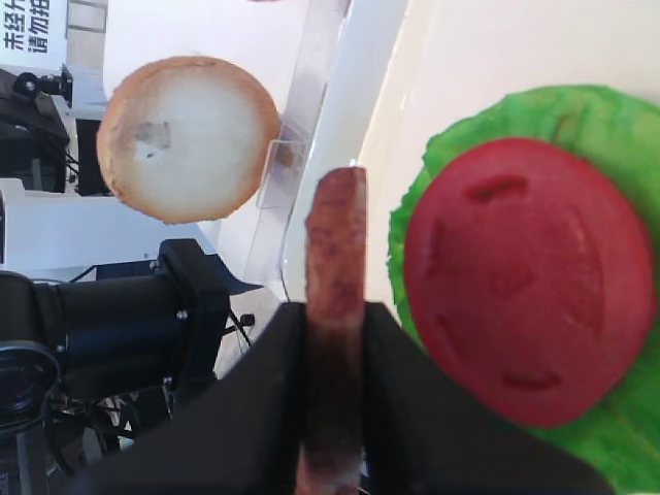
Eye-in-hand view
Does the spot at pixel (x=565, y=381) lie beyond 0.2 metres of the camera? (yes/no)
No
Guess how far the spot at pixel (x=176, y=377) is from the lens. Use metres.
0.428 metres
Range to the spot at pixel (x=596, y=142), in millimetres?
138 millimetres
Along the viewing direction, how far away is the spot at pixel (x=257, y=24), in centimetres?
32.8 centimetres
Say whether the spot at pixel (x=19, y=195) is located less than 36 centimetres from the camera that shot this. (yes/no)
No
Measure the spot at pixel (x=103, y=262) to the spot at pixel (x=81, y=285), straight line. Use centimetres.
57.6 centimetres
